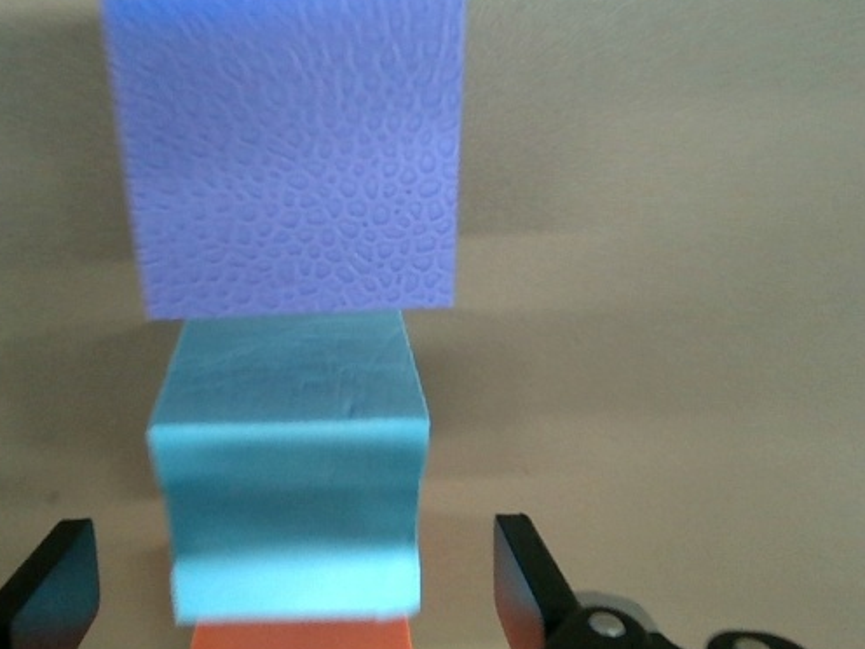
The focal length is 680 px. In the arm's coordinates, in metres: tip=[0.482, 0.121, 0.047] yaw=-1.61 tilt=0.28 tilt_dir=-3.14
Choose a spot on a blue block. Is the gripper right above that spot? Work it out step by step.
Blue block: pixel (290, 463)
Going straight down, the gripper lands at: (296, 529)
Error right in the image ~ 0.001 m
Error up in the image ~ 0.036 m
Image right, in the arm's axes = (cos(yaw), sin(yaw)) = (cos(-1.61), sin(-1.61)) = (-0.039, -0.999)
Image up, in the arm's axes = (-sin(yaw), cos(yaw)) = (0.999, -0.039)
Move = error right * image right + error up * image up = 0.001 * (-0.039, -0.999) + 0.036 * (0.999, -0.039) = (0.036, -0.002) m
Target = tip + move = (0.482, 0.121) + (0.036, -0.002) = (0.518, 0.119) m
Length of the move = sqrt(0.036**2 + (-0.002)**2) = 0.036 m
Lined up (within 0.02 m)? 0.036 >= 0.02, so no
